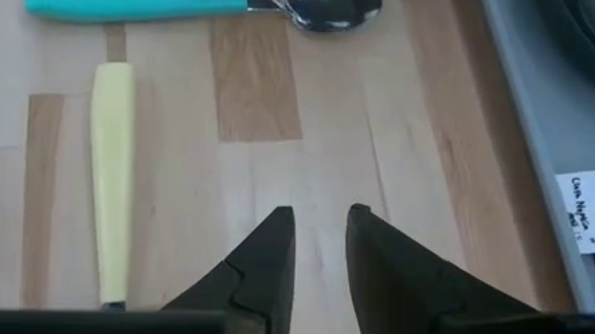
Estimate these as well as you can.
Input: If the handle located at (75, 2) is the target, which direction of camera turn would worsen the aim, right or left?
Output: right
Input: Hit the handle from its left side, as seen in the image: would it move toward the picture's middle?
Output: yes
